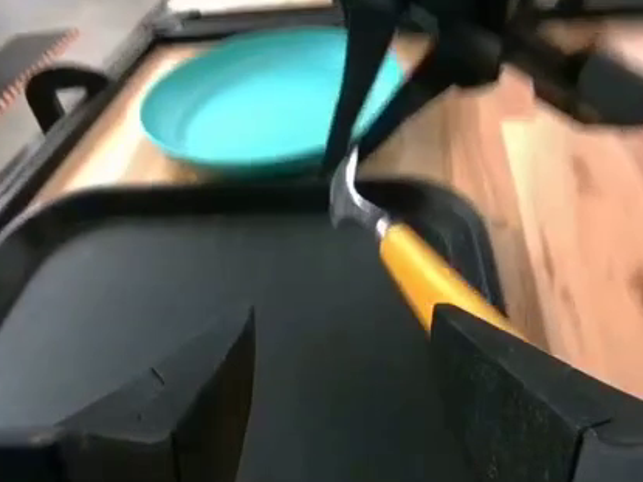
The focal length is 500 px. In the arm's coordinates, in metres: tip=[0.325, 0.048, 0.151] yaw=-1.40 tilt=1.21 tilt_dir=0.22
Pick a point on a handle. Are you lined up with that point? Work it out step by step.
Handle: pixel (429, 282)
Going straight down, the gripper lands: below the image
Error right in the image ≈ 0.020 m
Error up in the image ≈ 0.019 m
Image right, in the arm's axes = (cos(yaw), sin(yaw)) = (cos(-1.40), sin(-1.40)) = (0.170, -0.985)
Image up, in the arm's axes = (-sin(yaw), cos(yaw)) = (0.985, 0.170)
Move = error right · image right + error up · image up = 0.020 · (0.170, -0.985) + 0.019 · (0.985, 0.170) = (0.022, -0.016) m
New position = tip + move = (0.325, 0.048) + (0.022, -0.016) = (0.347, 0.032) m
Length of the move = √(0.022² + (-0.016)²) = 0.027 m
Lined up (within 0.02 m)? 0.027 ≥ 0.02, so no
